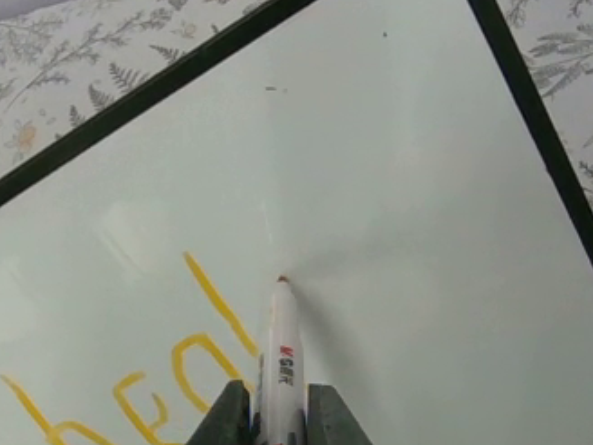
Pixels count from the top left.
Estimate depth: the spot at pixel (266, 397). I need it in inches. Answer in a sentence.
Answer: Looking through the camera, the spot at pixel (266, 397) is about 5.8 in away.
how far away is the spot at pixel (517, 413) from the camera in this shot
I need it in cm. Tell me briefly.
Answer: The depth of the spot at pixel (517, 413) is 22.9 cm.
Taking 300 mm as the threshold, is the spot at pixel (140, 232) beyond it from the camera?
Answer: No.
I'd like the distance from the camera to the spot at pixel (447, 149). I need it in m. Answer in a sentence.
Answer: From where the picture was taken, the spot at pixel (447, 149) is about 0.199 m away.
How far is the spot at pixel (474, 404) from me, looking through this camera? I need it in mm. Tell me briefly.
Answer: The spot at pixel (474, 404) sits 227 mm from the camera.
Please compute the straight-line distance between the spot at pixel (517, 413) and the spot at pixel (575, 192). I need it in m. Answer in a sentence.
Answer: The 3D distance between the spot at pixel (517, 413) and the spot at pixel (575, 192) comes to 0.069 m.
